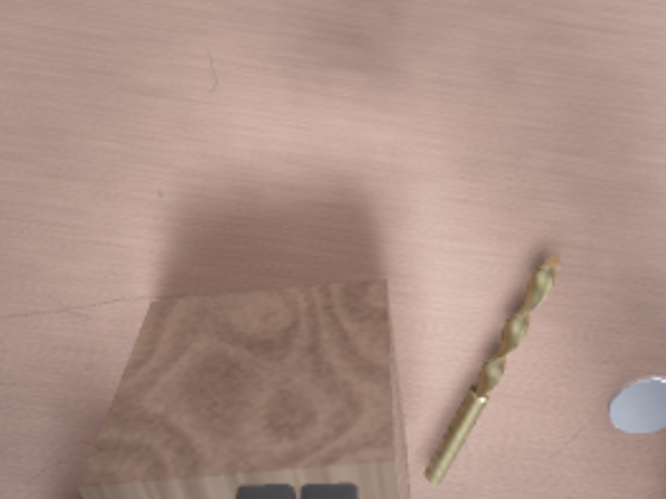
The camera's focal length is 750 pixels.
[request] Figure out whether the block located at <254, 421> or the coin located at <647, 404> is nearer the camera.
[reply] The block is in front.
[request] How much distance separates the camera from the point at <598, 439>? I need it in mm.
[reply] About 220 mm from the camera.
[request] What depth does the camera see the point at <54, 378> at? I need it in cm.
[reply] The depth is 21.4 cm.
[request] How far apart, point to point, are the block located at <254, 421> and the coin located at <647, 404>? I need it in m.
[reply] About 0.121 m, straight-line.
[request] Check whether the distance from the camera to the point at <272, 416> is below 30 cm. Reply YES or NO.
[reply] YES
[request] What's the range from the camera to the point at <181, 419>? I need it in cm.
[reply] 15.8 cm.
